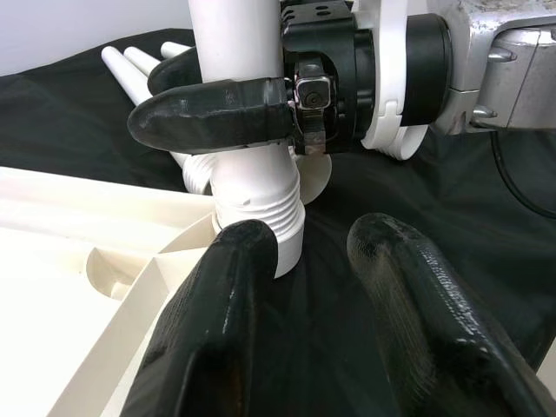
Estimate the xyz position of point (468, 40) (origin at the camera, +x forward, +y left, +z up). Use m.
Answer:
(0.127, -0.068, 0.061)

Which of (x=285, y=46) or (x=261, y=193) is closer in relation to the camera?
(x=285, y=46)

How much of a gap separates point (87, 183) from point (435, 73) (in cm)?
19.7

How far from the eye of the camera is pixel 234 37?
0.134 metres

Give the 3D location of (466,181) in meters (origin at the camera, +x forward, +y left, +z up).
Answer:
(0.246, -0.128, 0.019)

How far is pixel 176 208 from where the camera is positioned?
20.7 centimetres

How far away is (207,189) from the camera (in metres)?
0.221

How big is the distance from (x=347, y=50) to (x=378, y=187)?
0.127 m

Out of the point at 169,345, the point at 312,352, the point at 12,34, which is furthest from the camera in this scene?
the point at 12,34

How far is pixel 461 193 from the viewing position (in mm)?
238

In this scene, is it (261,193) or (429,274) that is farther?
(261,193)

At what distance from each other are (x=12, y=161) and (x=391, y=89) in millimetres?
315

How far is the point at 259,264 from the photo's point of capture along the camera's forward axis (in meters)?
0.081

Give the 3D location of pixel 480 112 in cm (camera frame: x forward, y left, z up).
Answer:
(14.9, -8.4, 4.1)

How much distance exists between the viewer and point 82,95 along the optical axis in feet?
1.305

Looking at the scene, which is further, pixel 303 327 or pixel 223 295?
pixel 303 327

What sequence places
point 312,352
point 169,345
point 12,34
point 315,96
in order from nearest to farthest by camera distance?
point 169,345
point 315,96
point 312,352
point 12,34

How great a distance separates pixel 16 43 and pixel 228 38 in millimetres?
492

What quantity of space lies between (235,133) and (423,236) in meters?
0.089

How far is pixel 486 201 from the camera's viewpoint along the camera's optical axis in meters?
0.232

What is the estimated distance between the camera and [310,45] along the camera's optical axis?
13.4cm

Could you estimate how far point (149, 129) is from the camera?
5.74 inches

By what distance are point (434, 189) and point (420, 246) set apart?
18.5 cm
